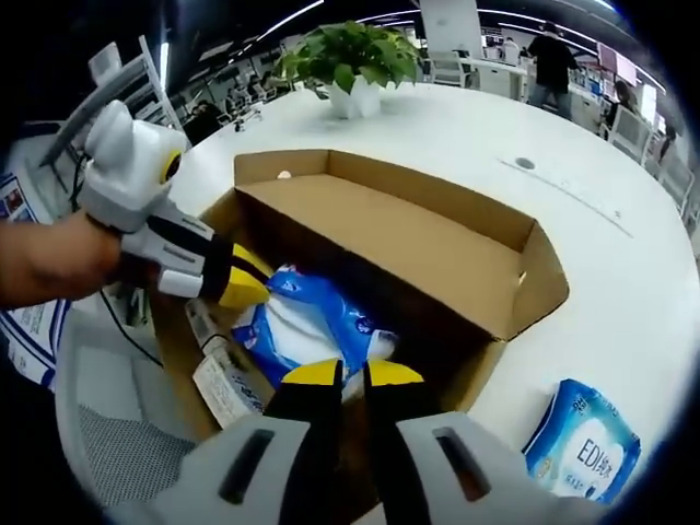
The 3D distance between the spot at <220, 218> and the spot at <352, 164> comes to 190 millimetres.
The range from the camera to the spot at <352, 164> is 304 millimetres.
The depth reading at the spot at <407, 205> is 253 millimetres.
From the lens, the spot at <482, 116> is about 454 millimetres away.
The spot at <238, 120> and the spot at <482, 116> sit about 1249 millimetres from each other.
